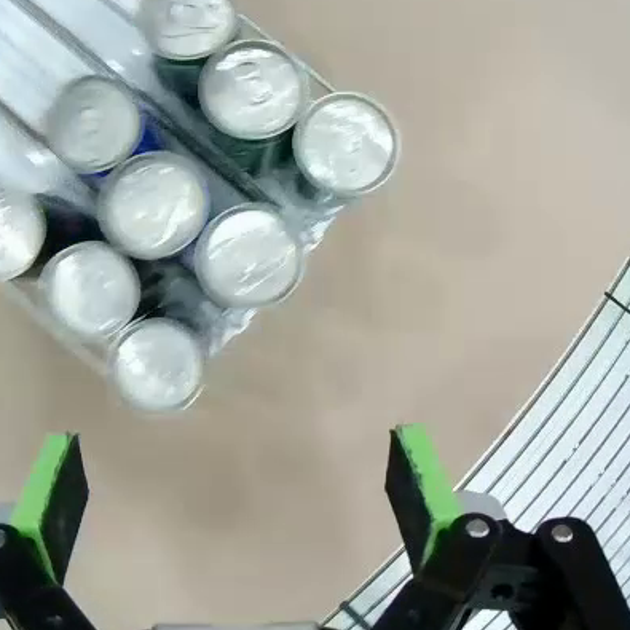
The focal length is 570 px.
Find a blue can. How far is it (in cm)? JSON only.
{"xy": [98, 128], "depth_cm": 27.6}
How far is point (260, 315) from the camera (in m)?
0.417
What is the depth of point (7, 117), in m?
0.415
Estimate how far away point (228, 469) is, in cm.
42.3
